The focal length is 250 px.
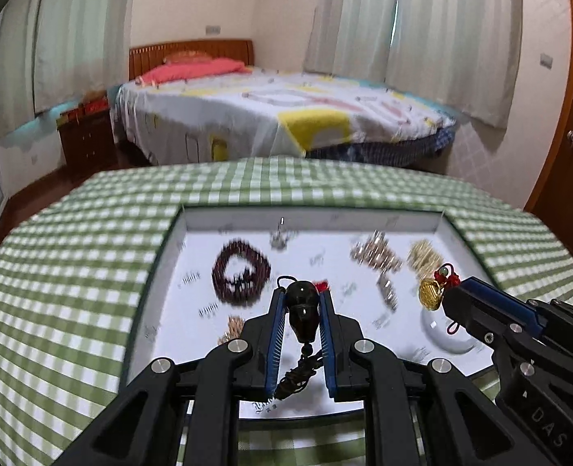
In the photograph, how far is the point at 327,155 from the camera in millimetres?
581

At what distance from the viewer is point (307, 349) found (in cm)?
10.9

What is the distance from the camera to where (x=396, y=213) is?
282 mm

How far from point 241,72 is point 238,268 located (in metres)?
2.146

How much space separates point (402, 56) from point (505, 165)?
990mm

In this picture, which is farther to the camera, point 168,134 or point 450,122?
point 450,122

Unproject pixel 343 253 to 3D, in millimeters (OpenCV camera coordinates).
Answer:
(60, 21, 262)

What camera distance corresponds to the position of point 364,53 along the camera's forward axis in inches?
54.95

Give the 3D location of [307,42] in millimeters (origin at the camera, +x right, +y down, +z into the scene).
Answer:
(161, -1710, 1772)

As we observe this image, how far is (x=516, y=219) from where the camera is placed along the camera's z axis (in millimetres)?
368

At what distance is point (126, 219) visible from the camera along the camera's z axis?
29.0 cm

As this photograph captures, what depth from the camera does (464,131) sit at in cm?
122.8

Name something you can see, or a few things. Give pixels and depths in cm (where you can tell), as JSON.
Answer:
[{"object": "shiny gold-coloured medallion", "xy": [429, 291], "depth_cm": 13.1}, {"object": "glossy black pendant", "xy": [302, 312], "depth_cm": 11.0}, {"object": "dark beaded bracelet", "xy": [241, 271]}, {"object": "tray", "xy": [314, 218], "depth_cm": 27.9}, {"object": "worktop", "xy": [58, 279]}]

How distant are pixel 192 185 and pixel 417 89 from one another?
5.302 ft

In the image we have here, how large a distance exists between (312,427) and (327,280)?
0.430 feet

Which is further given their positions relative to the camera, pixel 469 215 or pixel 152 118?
pixel 152 118

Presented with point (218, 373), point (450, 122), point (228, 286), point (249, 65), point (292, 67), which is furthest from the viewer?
point (249, 65)

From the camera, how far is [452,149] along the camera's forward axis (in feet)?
4.410
